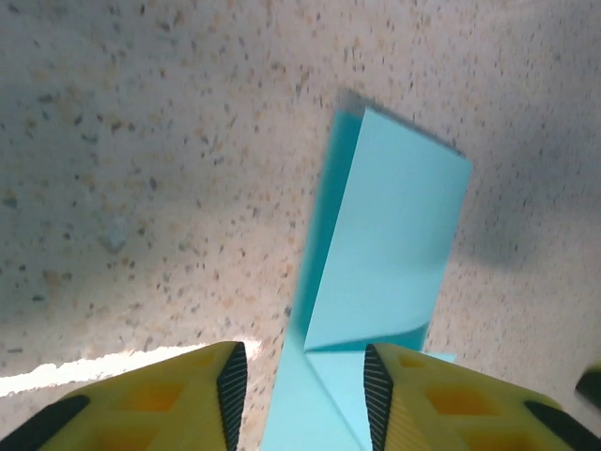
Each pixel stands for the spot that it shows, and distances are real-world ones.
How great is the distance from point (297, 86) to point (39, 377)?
0.12 meters

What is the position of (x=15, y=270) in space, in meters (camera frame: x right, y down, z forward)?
(-0.075, 0.012, 0.095)

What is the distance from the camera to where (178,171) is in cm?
11.4

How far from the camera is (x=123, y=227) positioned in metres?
0.11

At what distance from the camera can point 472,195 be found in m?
0.21

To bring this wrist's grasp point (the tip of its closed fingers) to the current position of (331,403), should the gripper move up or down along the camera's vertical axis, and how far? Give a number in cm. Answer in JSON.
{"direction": "down", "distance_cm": 5.2}

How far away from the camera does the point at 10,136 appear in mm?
90

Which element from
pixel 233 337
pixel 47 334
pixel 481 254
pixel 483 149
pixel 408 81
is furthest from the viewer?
pixel 481 254

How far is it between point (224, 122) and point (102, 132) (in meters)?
0.04

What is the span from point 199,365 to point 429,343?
0.17 m

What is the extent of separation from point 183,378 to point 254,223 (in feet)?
0.23

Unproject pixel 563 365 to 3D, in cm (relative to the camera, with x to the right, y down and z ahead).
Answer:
(26.5, 14.2, 36.3)

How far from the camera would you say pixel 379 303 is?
18.2 cm

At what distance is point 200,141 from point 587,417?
570 mm

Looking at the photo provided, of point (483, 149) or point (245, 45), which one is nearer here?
point (245, 45)

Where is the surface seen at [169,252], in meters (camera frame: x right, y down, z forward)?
(-0.042, 0.009, 0.117)

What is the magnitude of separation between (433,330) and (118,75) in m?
0.20

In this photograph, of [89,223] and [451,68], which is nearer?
[89,223]

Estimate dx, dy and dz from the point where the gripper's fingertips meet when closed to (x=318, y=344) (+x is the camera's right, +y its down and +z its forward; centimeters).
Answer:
(0.7, 1.9, 7.0)

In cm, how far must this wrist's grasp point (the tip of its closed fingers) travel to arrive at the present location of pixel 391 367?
2.6

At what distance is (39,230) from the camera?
0.10 metres

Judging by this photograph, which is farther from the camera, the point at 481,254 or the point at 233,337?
the point at 481,254

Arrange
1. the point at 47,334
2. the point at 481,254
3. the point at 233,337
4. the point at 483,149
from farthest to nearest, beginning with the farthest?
the point at 481,254, the point at 483,149, the point at 233,337, the point at 47,334

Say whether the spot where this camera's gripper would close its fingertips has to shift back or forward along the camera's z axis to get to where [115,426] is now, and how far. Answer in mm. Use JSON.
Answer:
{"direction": "back", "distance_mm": 36}

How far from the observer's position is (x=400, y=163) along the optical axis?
0.563 feet

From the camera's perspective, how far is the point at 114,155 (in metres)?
0.10

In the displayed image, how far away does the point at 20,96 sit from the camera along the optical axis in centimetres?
8.9
